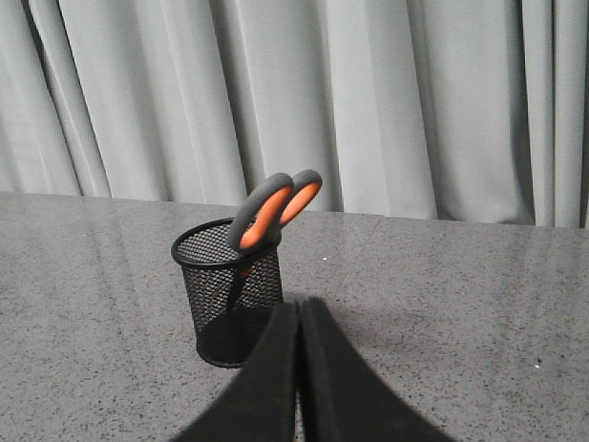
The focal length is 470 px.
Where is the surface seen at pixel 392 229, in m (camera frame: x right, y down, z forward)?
(0.124, 0.011, 0.588)

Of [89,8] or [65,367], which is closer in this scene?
[65,367]

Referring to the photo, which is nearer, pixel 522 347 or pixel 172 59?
pixel 522 347

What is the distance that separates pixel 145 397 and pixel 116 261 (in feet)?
0.878

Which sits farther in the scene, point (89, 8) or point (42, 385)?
point (89, 8)

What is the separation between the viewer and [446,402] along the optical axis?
327 mm

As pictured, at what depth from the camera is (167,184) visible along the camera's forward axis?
81.6 cm

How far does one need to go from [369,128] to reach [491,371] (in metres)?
0.352

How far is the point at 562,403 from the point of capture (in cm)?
31.5

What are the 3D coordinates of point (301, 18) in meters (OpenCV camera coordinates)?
(0.009, -0.265, 0.609)

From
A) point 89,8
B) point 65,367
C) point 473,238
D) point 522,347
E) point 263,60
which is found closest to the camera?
point 522,347

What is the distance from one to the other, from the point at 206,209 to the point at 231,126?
13.4cm

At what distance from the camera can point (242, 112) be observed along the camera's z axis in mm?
704

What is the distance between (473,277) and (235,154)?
1.321 feet

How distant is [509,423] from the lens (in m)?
0.305

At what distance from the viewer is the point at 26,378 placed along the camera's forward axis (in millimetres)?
398

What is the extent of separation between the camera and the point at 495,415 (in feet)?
1.024

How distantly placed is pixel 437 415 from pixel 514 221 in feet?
1.258

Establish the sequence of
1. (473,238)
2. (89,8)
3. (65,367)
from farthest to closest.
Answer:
(89,8) > (473,238) > (65,367)

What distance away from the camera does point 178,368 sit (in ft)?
1.277

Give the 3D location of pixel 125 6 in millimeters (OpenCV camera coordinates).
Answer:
(-254, -323, 706)

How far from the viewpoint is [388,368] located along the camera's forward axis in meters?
0.363

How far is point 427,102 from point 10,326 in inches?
21.12
